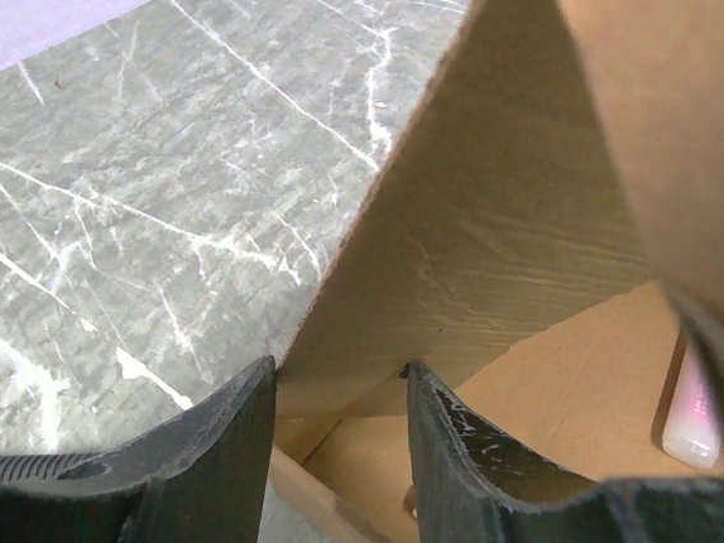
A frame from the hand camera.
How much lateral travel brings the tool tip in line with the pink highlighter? 0.158 m to the right
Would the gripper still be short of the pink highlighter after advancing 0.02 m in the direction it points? Yes
